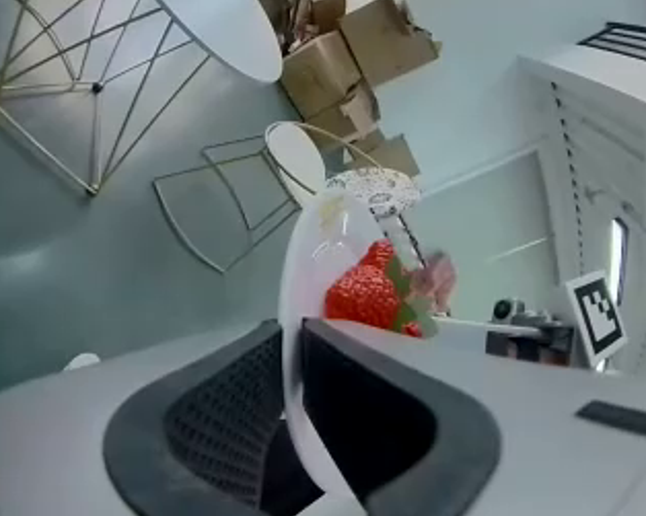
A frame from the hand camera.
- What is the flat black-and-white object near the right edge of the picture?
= A square printed marker
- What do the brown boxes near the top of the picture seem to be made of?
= Cardboard
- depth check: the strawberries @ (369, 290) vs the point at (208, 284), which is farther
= point at (208, 284)
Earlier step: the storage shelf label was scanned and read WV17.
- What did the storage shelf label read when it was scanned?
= The storage shelf label read WV17.
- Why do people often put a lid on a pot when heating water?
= A lid keeps the heat in, so the water boils faster.
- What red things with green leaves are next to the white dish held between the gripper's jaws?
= Strawberries
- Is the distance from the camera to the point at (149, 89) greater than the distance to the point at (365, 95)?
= nope
